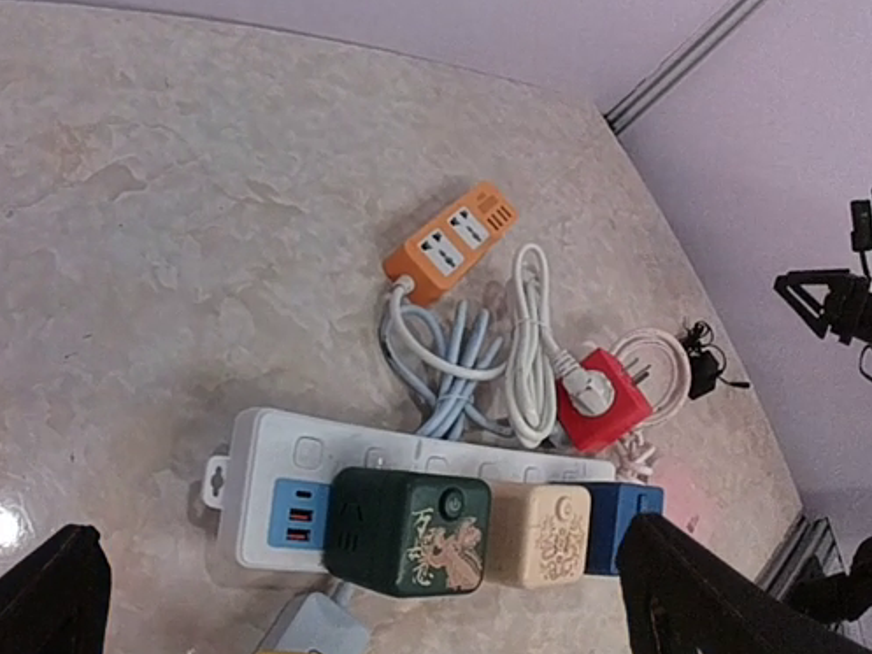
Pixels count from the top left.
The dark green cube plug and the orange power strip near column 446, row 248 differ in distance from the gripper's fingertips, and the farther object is the orange power strip.
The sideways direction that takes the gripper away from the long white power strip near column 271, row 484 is right.
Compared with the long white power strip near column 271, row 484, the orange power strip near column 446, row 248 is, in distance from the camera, farther.
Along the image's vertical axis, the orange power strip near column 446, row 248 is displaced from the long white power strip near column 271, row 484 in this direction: up.
